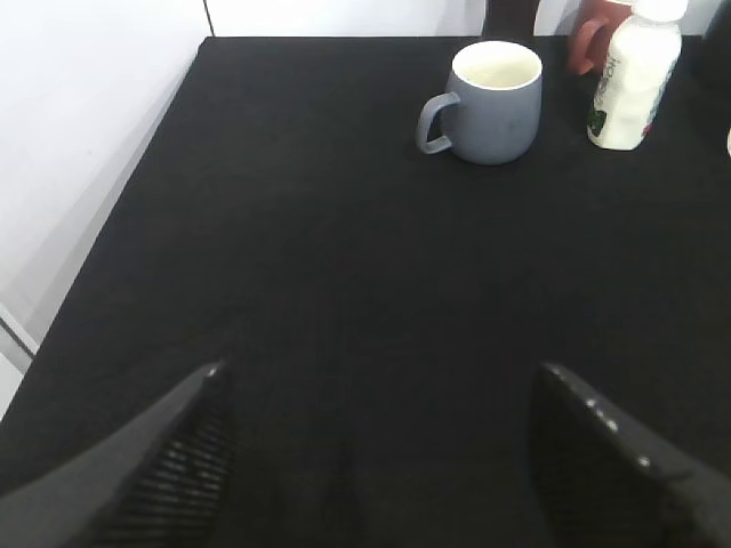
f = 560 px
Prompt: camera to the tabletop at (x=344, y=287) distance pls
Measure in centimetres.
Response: The depth is 42.3 centimetres.

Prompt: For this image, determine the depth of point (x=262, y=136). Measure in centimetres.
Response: Estimated at 55.8 centimetres.

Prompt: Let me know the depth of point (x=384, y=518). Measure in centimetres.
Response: Point (x=384, y=518) sits about 31.2 centimetres away.

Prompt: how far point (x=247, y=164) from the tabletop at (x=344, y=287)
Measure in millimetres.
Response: 178 millimetres or so.

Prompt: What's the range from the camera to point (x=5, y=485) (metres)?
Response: I'd say 0.334 metres.

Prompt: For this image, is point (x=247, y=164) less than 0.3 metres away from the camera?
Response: no

